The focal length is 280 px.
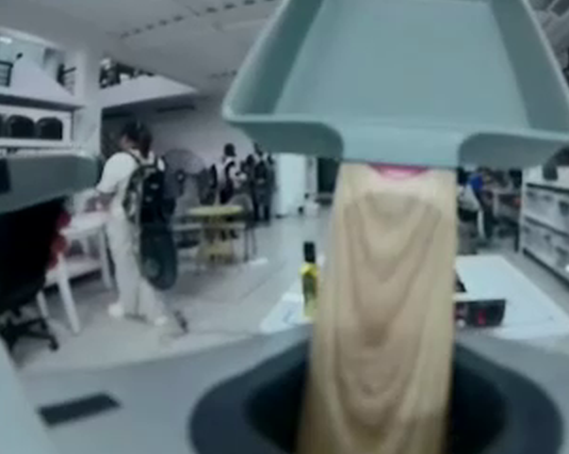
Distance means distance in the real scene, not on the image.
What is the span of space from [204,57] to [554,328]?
5.084 meters

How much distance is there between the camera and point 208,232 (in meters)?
3.968

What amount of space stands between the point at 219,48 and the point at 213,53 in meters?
0.253

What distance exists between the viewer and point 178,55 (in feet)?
13.220

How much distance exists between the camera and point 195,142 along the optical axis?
21.245 ft

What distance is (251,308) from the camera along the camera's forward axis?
2.559m

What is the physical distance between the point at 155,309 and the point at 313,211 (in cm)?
486.5

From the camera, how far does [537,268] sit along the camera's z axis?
7.507ft

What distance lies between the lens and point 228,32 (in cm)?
326.5

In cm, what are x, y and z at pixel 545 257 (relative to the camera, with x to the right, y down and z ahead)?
(266.2, 43.9, 215.1)

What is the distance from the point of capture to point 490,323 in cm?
57.2

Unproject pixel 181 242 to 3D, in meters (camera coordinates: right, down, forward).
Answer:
(-1.614, 0.253, 4.635)

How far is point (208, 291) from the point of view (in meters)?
2.971

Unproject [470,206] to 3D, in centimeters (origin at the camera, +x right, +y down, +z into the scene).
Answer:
(245.5, -22.1, 322.5)

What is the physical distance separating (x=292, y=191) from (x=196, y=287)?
4.270 meters

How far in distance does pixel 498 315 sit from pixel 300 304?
0.556 meters

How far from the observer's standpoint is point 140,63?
4.327 metres

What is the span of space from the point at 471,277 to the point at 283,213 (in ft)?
19.783
